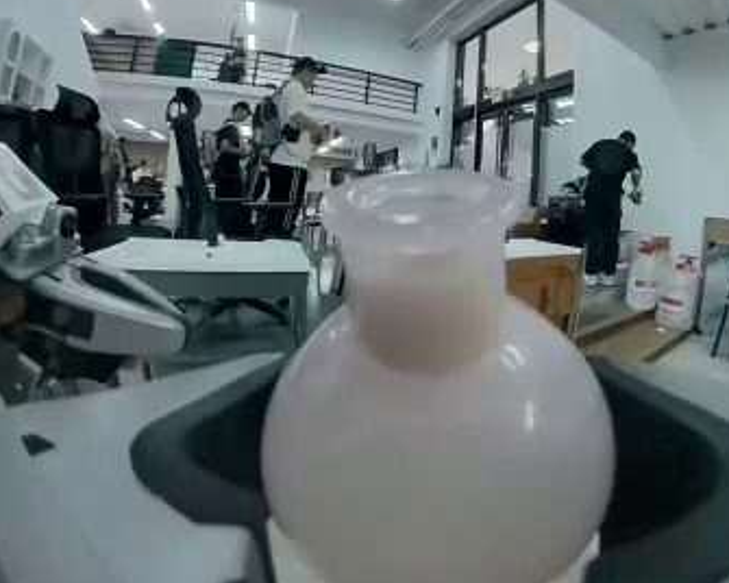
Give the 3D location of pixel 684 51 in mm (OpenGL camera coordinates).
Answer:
(3055, 2203, -1625)

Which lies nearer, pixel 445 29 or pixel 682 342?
pixel 682 342

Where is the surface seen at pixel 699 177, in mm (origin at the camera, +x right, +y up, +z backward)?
(3097, 891, -1930)

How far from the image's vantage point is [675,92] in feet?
6.187

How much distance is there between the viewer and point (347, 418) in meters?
0.066

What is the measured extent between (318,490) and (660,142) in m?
3.929

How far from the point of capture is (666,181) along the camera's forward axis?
7.400ft

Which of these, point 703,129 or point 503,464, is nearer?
point 503,464

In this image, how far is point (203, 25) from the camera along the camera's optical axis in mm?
5877

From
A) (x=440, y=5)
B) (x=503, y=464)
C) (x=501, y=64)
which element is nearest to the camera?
(x=503, y=464)

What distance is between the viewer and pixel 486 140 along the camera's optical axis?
5.318 metres

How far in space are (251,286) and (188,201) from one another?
72.6cm

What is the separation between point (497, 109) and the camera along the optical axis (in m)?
4.879

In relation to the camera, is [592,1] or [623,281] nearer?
[592,1]

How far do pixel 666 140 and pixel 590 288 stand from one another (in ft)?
5.894

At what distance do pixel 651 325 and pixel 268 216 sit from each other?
108.54 inches

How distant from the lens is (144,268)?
0.953 meters

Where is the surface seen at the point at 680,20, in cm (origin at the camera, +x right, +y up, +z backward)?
(274.5, 229.7, -137.0)

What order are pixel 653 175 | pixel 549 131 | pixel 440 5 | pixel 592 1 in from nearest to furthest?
pixel 592 1 < pixel 653 175 < pixel 549 131 < pixel 440 5

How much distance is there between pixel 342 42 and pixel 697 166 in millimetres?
7655

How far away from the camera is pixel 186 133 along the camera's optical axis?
131.0cm

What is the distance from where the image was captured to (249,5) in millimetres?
5877

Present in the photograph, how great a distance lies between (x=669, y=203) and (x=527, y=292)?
96.42 inches
